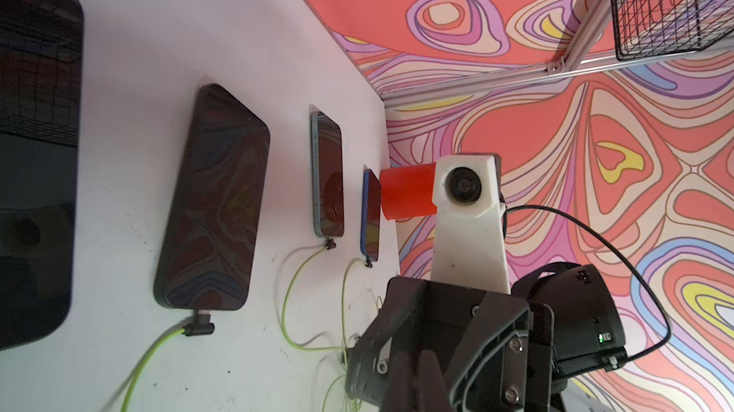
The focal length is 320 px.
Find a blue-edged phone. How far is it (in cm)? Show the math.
Location: (371, 183)
Endpoints: (369, 259), (373, 172)
Size in pixels = √((373 − 369)² + (259 − 172)²) = 87 px
Actual size ≈ 15.1 cm
Distance from the camera = focal length × actual size / size in pixels = 320 × 15.1 / 87 = 55.5 cm
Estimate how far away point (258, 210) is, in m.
0.273
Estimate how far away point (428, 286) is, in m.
0.194
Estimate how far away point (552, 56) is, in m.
0.757
